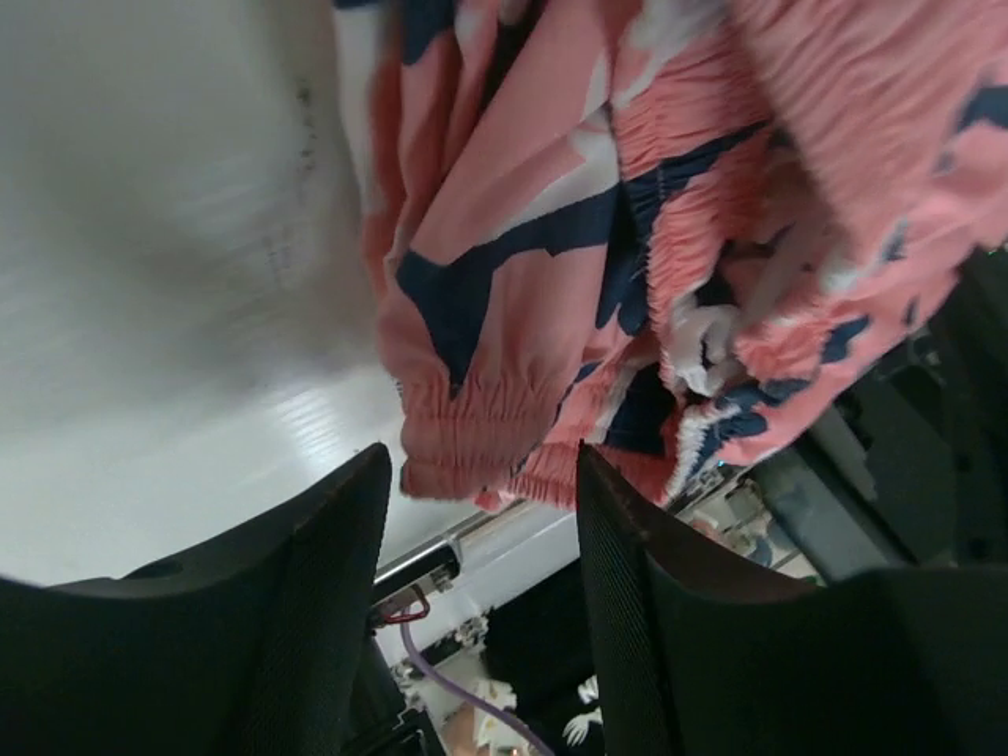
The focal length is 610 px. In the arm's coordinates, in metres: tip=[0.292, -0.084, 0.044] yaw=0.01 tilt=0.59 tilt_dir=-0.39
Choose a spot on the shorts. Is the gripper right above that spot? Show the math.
Shorts: pixel (473, 457)
Where the gripper would land: (408, 337)
Error right in the image ≈ -0.004 m
Error up in the image ≈ 0.014 m (measured in the arm's xy plane; from this camera angle, the point appears below the landing spot)
Image right, in the arm's axes = (cos(yaw), sin(yaw)) = (cos(0.01), sin(0.01)) = (1.000, 0.010)
Image up, in the arm's axes = (-sin(yaw), cos(yaw)) = (-0.010, 1.000)
Move = error right × image right + error up × image up = -0.004 × (1.000, 0.010) + 0.014 × (-0.010, 1.000) = (-0.004, 0.014) m
New position = tip + move = (0.292, -0.084) + (-0.004, 0.014) = (0.288, -0.070) m
Distance to move = √((-0.004)² + 0.014²) = 0.015 m
Lined up (within 0.02 m)? 0.015 < 0.02, so yes
